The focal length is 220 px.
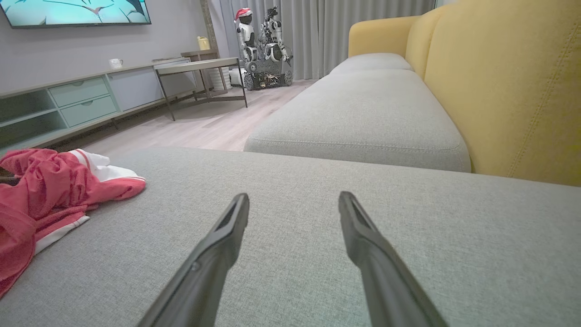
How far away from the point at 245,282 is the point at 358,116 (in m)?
0.512

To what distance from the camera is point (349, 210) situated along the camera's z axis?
0.304ft

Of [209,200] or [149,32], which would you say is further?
[149,32]

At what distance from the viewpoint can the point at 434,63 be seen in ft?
3.268

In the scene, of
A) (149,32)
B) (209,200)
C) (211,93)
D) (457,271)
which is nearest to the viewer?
(457,271)

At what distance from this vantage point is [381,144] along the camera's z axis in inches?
19.45

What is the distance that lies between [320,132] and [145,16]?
2838mm

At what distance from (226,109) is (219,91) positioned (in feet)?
3.465

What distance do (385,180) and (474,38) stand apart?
59.2cm

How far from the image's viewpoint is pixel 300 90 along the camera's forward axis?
283.9 cm

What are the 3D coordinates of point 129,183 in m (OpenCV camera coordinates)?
(-0.228, 0.002, 0.311)

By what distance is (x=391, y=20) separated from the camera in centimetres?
220.9

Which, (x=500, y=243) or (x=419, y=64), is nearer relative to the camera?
(x=500, y=243)

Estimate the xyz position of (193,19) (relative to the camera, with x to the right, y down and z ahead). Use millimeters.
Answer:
(-1307, -2182, 2934)

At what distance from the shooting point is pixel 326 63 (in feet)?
10.986

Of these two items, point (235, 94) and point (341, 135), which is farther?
point (235, 94)

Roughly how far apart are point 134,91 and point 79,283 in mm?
2397

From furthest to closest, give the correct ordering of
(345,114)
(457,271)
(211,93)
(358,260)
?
(211,93)
(345,114)
(457,271)
(358,260)

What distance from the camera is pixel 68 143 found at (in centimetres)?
185.1

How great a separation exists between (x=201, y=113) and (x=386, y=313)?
2471 millimetres

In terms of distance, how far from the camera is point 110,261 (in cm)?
21.6

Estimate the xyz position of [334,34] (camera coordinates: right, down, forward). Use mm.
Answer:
(610, -2082, 3129)

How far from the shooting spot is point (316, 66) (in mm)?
3412
